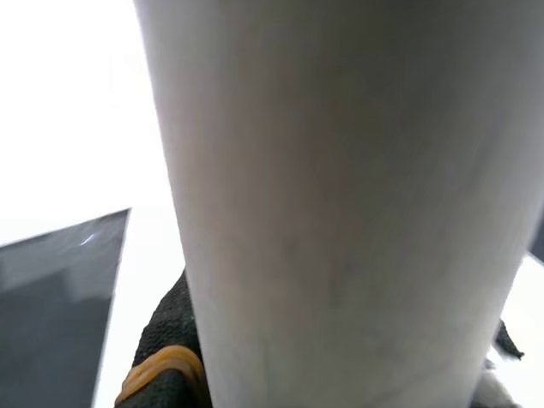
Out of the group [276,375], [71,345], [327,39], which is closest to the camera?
[327,39]

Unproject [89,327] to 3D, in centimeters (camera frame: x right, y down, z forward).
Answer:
(-13.3, 9.1, 25.2)

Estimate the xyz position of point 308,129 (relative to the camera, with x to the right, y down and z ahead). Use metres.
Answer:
(0.005, -0.010, 0.045)

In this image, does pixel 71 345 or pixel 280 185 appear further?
pixel 71 345

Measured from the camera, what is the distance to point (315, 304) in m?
0.05

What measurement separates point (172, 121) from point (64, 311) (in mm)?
270

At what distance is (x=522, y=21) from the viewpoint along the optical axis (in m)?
0.04

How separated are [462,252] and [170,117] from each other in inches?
1.88

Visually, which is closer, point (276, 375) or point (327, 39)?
point (327, 39)

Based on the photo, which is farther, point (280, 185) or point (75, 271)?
point (75, 271)

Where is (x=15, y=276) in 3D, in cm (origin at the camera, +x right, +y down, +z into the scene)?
(-21.3, 6.0, 28.5)

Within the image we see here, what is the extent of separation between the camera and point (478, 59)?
0.135 feet

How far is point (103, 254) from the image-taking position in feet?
1.03

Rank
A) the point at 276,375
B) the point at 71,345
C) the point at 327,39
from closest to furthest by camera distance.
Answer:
the point at 327,39 → the point at 276,375 → the point at 71,345

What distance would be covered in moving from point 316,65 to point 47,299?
0.30 metres

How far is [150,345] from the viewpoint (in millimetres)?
65

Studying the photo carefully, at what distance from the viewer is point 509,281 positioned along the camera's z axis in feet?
0.19

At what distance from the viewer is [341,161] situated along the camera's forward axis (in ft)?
0.15

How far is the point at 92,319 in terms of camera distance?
0.848 ft

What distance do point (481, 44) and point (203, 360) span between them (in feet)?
0.22

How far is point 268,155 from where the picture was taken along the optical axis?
0.153 feet

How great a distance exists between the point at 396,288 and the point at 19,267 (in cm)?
34.1
